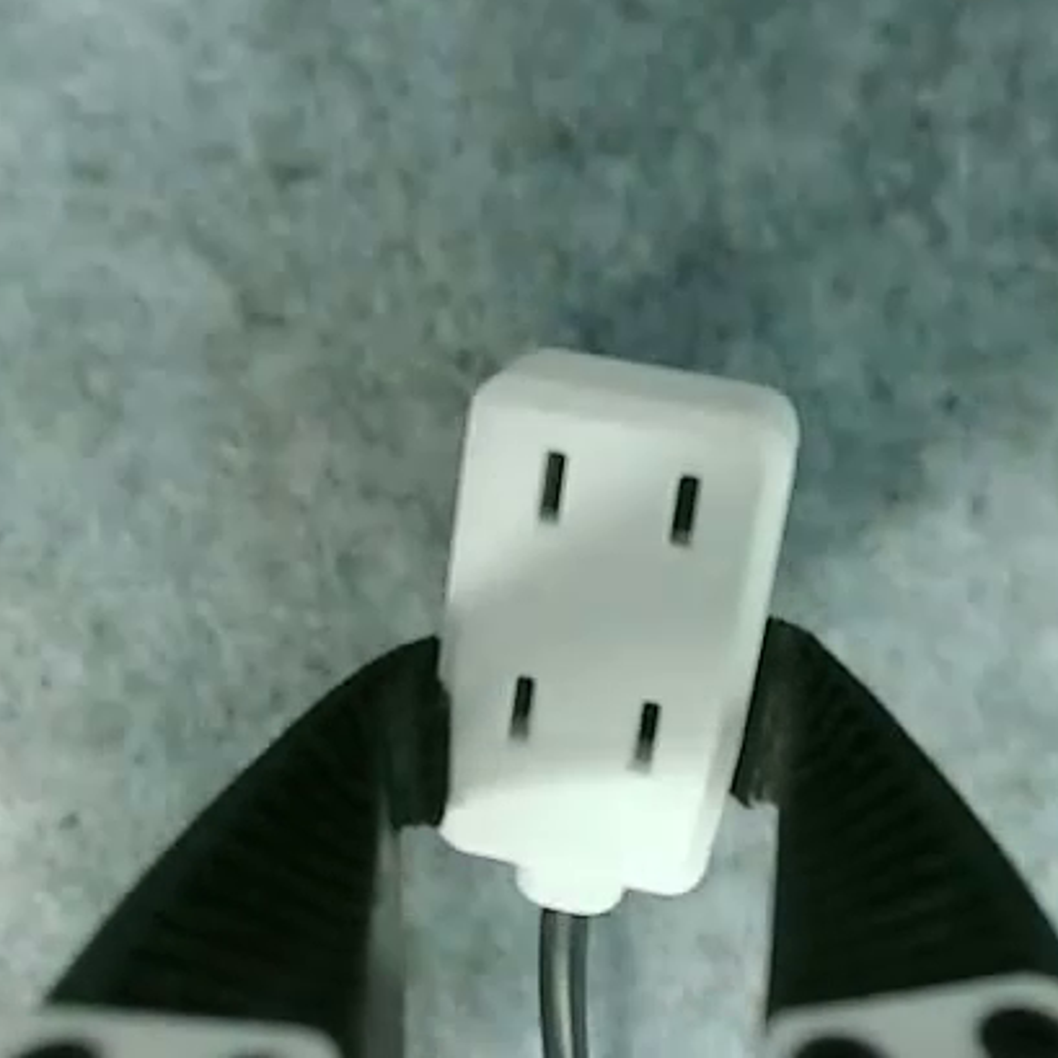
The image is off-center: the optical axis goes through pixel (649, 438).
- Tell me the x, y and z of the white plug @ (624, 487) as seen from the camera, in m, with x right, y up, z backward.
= [-0.002, -0.004, -0.104]
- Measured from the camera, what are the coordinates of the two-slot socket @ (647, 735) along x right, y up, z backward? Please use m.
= [0.000, -0.028, -0.111]
